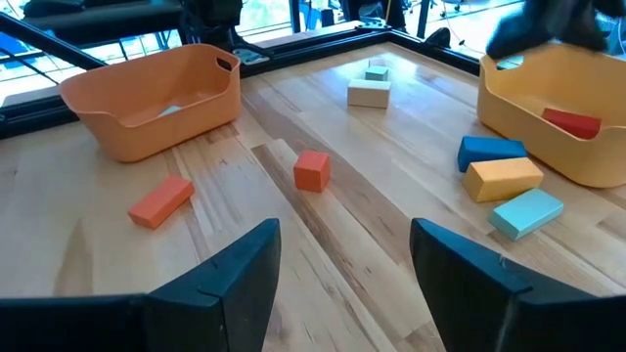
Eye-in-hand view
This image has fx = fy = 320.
(1) Pulling a string tight with the orange cube at 311,167 as the anchor and the small blue cube at 481,148 as the far end, which way does it stretch in the image, left or right?
Solution: Right
(2) Should a centred tool travel towards or away from the right side of the frame to grab the teal block at 533,208?
Solution: Towards
(3) Someone meant to say 'the right one' of the teal block at 533,208 and the orange cube at 311,167, as the camera sees them, but said 'the left one' by mistake. Which did they intend, the teal block at 533,208 or the orange cube at 311,167?
Solution: The teal block
